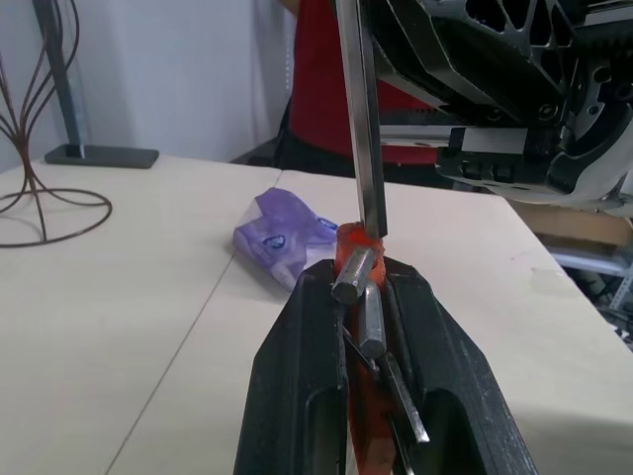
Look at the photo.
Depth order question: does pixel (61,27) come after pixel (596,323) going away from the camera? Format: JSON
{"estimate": true}
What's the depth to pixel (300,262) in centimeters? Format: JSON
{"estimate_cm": 35.2}
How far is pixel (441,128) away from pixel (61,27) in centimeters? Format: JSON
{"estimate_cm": 87.0}
